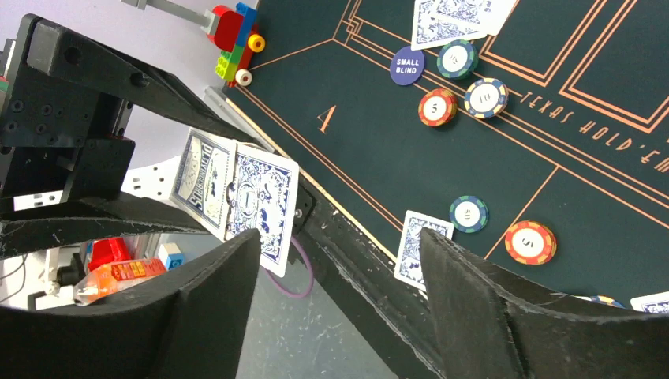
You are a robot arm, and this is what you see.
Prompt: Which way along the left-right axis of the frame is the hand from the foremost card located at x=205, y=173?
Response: right

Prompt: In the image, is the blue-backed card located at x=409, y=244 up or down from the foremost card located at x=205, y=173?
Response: down

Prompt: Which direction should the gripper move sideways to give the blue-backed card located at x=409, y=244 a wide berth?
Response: left

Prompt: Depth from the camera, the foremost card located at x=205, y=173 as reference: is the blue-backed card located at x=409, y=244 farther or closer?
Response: farther

